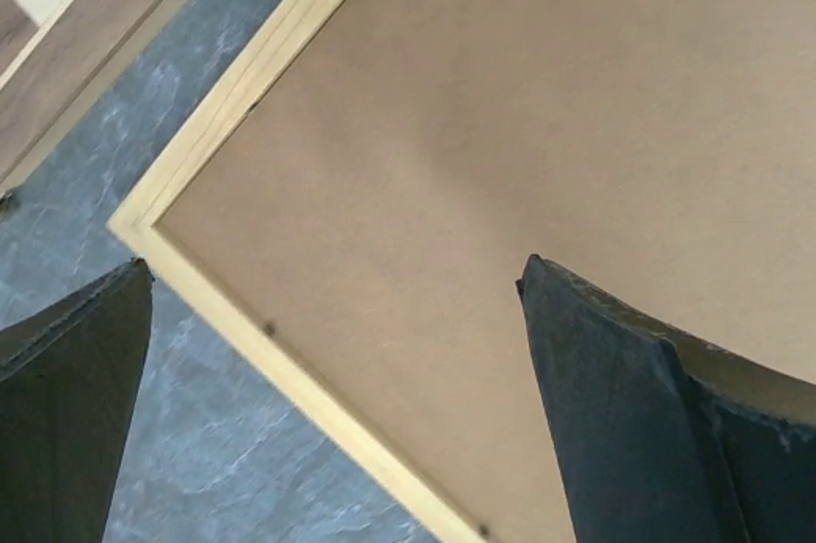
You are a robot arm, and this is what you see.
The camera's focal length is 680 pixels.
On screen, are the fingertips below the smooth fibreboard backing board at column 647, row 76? yes
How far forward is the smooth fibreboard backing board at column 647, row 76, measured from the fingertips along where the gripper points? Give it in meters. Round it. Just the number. 0.09
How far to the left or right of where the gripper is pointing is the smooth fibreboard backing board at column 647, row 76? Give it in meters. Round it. right by 0.10
